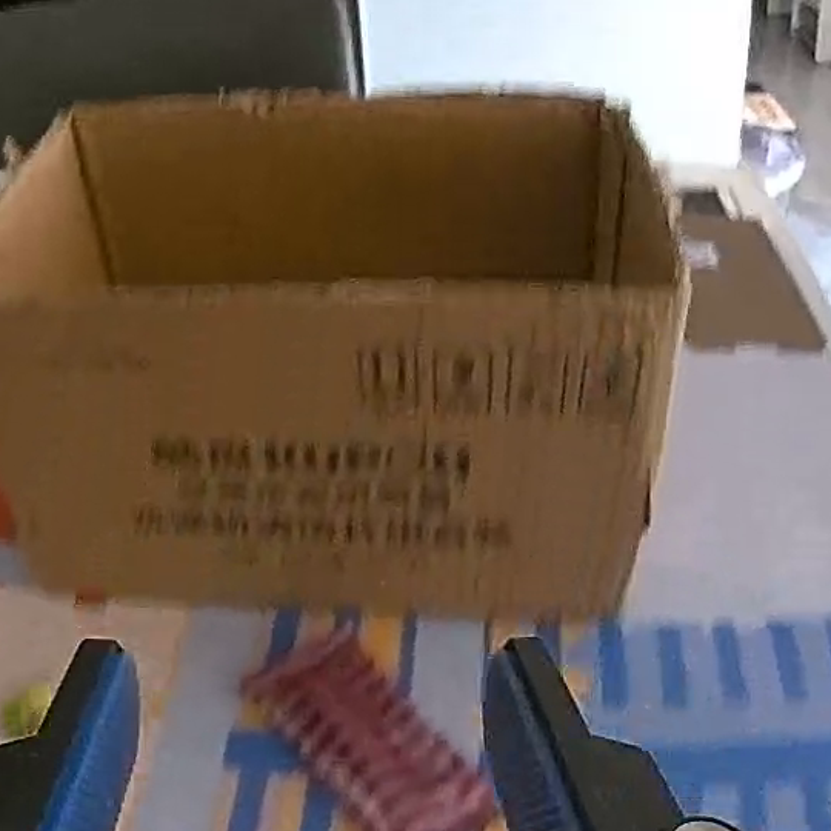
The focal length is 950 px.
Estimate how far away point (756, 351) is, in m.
0.47
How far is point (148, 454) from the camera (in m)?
0.31
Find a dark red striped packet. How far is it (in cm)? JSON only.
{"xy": [376, 742], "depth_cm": 30.3}
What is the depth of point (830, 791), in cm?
26.8
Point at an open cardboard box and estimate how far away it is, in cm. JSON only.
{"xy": [330, 396], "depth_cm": 28.2}
